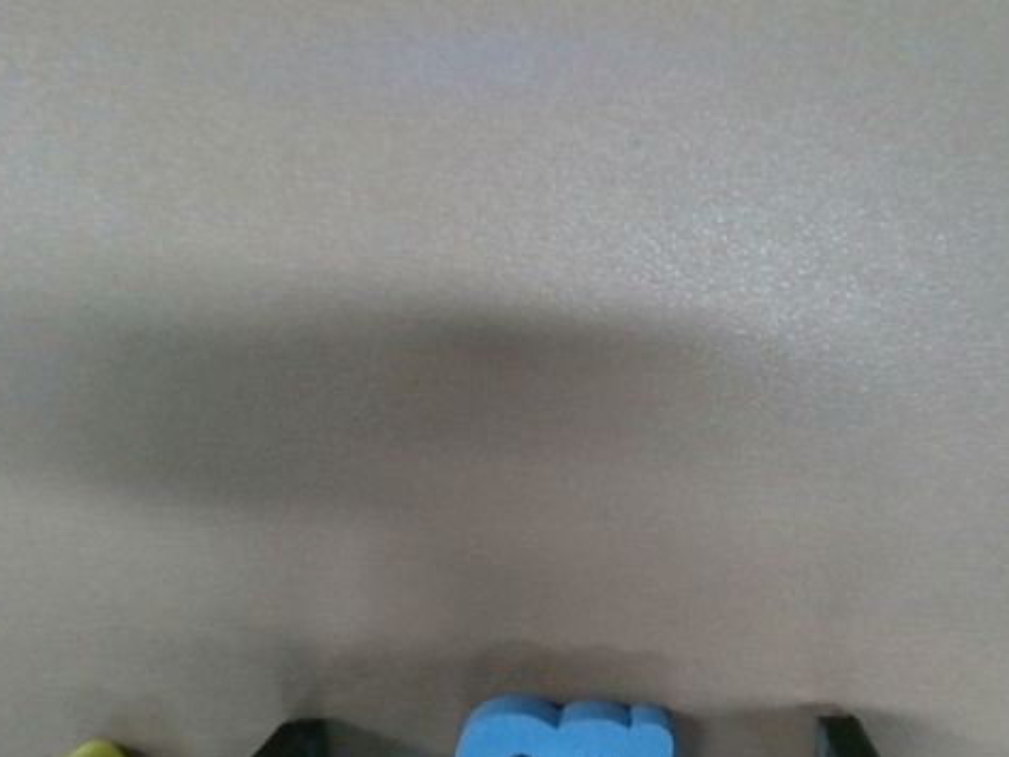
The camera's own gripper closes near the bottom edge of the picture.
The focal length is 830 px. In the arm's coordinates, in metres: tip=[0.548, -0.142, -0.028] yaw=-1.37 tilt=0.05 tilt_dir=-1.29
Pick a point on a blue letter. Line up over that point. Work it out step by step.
Blue letter: pixel (578, 736)
Going straight down, the gripper lands at: (575, 732)
Gap right in the image ≈ 0.001 m
Gap up in the image ≈ 0.014 m
Image right, in the arm's axes = (cos(yaw), sin(yaw)) = (cos(-1.37), sin(-1.37)) = (0.199, -0.980)
Image up, in the arm's axes = (-sin(yaw), cos(yaw)) = (0.980, 0.199)
Move = gap right × image right + gap up × image up = 0.001 × (0.199, -0.980) + 0.014 × (0.980, 0.199) = (0.014, 0.002) m
Target = tip + move = (0.548, -0.142) + (0.014, 0.002) = (0.562, -0.140) m
Length of the move = √(0.014² + 0.002²) = 0.014 m
Lined up before moving (within 0.02 m)? 0.014 < 0.02, so yes
